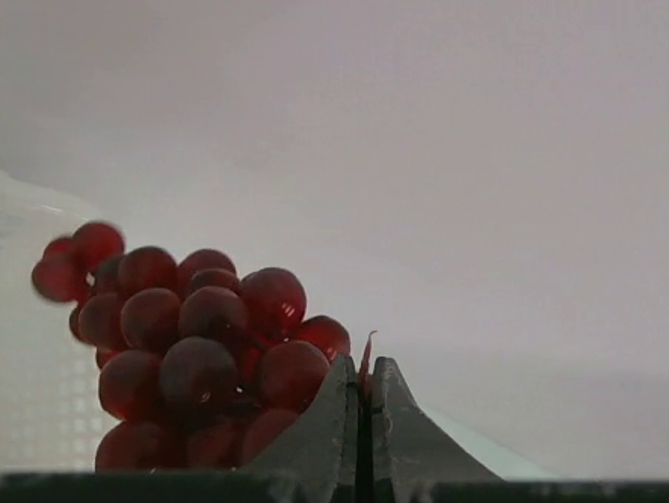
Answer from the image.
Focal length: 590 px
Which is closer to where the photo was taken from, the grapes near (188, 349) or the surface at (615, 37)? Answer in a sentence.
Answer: Pretty sure it's the grapes near (188, 349).
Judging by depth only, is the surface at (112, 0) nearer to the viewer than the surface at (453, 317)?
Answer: Yes
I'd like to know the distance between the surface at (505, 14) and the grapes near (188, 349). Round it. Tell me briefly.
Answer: 0.16 m or so.
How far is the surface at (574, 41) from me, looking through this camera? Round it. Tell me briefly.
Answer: 0.22 m from the camera.
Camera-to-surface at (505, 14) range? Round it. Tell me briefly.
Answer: About 0.21 m.
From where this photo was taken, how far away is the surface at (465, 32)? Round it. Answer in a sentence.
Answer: It's about 0.22 m away.
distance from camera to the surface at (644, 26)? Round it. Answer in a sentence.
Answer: The depth is 0.21 m.
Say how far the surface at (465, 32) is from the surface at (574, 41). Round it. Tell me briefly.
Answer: About 0.04 m, straight-line.
